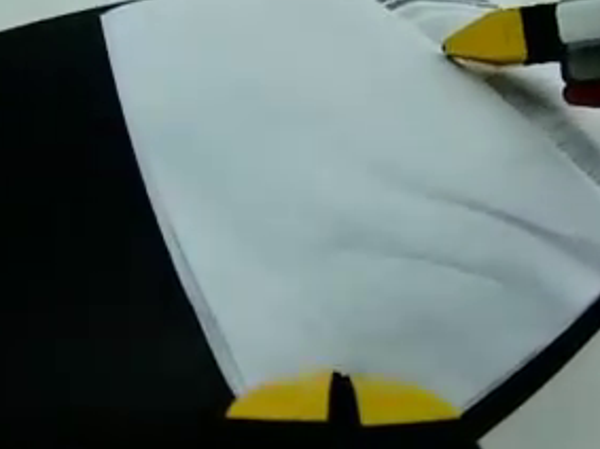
Q: depth from camera for point <336, 219>
[cm] Roughly is fine.
A: approx. 17 centimeters
Q: Distance of point <497, 445> from the lens in cm? Roughly is fine.
A: approx. 12 centimeters
Q: Check whether point <416, 109> lies at a greater depth than point <136, 352>. (yes/no)
A: yes
Q: Straight-line distance, point <295, 64> to point <60, 56> in cm? Roughly is fine.
A: approx. 14 centimeters
Q: please estimate depth for point <406, 100>
[cm] Roughly is fine.
A: approx. 22 centimeters
Q: What's the camera depth reading for point <295, 64> in cm? Roughly is fine.
A: approx. 23 centimeters
Q: What's the straight distance from point <497, 445> over to point <406, 100> in cm? Roughly is fine.
A: approx. 17 centimeters
